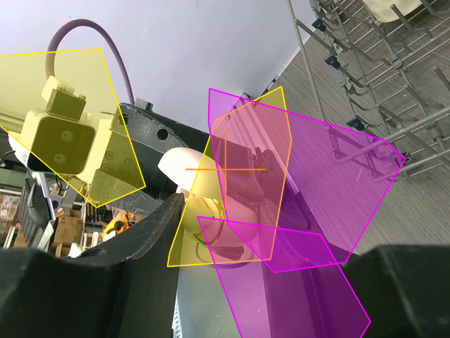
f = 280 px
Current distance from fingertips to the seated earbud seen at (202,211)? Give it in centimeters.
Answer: 2.7 centimeters
